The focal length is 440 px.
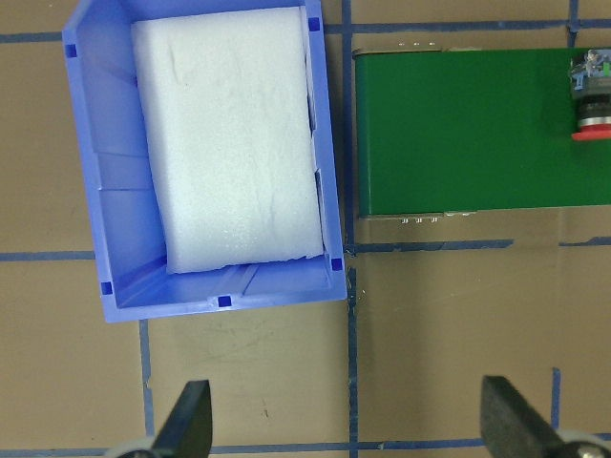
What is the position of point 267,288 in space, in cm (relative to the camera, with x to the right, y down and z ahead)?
(-3.5, 5.0, 38.0)

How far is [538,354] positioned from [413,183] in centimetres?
27.1

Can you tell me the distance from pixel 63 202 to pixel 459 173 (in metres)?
0.42

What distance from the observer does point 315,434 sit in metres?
0.52

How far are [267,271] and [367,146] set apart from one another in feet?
0.51

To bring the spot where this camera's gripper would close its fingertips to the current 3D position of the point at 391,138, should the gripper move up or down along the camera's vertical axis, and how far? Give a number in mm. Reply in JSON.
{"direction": "up", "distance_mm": 144}

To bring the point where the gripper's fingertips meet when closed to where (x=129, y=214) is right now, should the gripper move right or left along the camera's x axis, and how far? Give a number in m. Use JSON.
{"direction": "left", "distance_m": 0.176}

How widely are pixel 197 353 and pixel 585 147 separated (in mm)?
460

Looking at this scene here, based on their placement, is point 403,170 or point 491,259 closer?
point 403,170

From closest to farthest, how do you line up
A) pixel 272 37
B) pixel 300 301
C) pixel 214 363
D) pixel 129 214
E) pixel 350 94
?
pixel 300 301 → pixel 129 214 → pixel 272 37 → pixel 350 94 → pixel 214 363

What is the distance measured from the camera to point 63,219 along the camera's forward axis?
19.45 inches

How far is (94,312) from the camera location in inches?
19.91

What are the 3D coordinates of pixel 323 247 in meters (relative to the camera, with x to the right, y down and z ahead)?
(0.016, 0.018, 0.467)

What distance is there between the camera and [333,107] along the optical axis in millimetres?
483

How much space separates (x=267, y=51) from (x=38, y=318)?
39.3 centimetres

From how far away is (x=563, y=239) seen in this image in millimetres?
501

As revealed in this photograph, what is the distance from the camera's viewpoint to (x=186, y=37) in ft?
1.46

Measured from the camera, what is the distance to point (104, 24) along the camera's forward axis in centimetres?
39.1

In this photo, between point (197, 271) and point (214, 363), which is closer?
point (197, 271)

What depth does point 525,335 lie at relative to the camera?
513 millimetres

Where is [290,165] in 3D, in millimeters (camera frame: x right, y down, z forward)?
(-18, -67, 456)

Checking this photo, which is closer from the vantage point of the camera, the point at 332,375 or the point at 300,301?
the point at 300,301

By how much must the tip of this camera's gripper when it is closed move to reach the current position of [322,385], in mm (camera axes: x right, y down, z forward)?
(4, 124, 357)

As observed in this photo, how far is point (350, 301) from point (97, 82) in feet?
1.09

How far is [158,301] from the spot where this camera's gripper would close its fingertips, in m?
0.26

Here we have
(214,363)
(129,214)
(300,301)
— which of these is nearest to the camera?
(300,301)

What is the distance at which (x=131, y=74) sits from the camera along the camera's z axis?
0.44m
